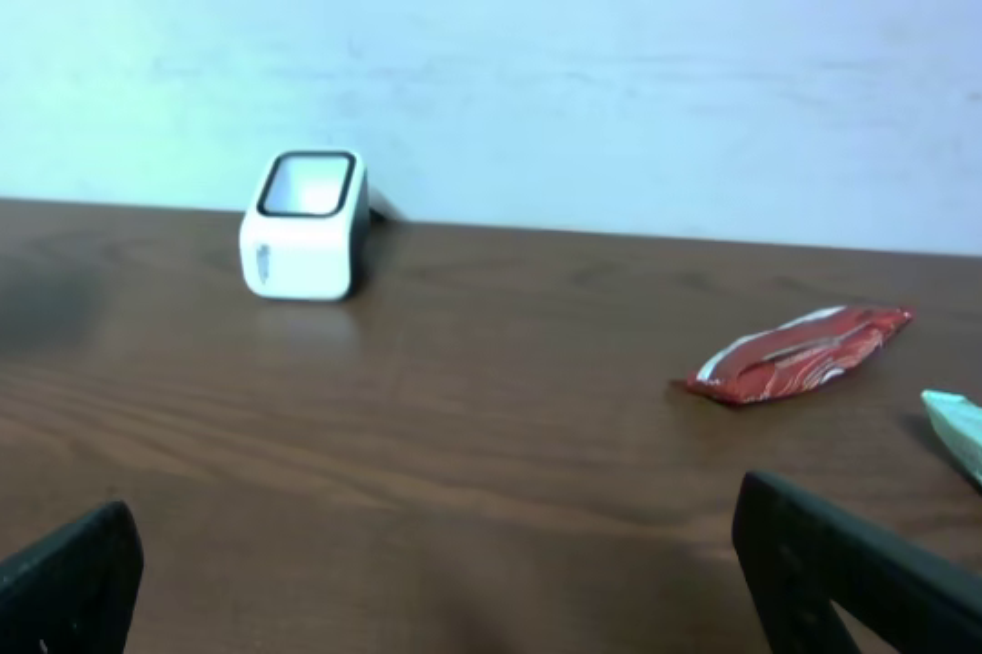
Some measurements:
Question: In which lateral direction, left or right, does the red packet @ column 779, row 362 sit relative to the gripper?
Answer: Right

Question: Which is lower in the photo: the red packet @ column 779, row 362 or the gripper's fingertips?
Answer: The gripper's fingertips

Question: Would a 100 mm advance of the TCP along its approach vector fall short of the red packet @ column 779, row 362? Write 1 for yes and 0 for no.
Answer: 1

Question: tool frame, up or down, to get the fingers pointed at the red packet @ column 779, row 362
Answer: Down

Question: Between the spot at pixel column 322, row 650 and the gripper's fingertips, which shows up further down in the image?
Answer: The spot at pixel column 322, row 650

